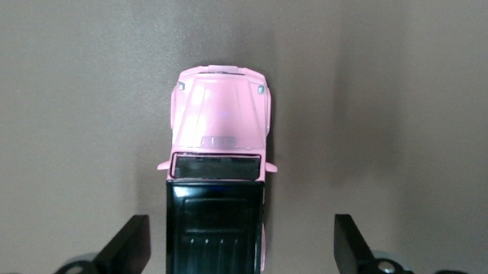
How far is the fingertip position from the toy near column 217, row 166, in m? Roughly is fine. I'd put it at 0.04 meters.
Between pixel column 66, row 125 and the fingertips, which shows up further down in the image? In the image, the fingertips appear further down.
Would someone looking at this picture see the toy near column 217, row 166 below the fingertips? No.
